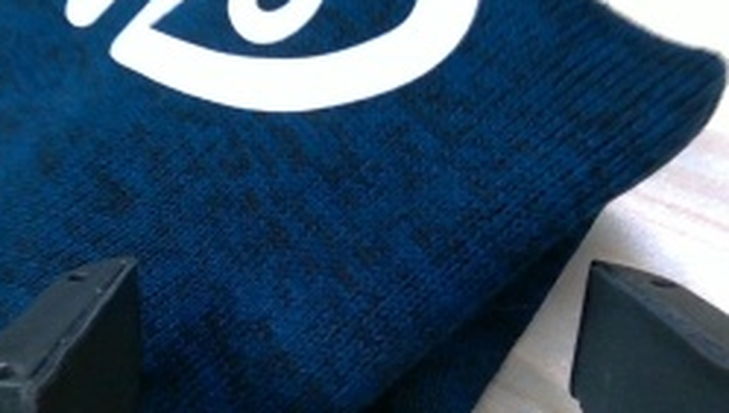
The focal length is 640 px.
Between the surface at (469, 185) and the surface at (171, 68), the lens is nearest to the surface at (469, 185).
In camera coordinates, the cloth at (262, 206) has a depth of 10.3 cm.
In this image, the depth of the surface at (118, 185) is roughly 11.2 cm.
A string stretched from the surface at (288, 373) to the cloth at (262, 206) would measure 2.7 cm.
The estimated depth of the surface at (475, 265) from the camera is 9.2 cm.
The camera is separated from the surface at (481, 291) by 9.4 cm.
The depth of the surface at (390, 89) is 10.3 cm.
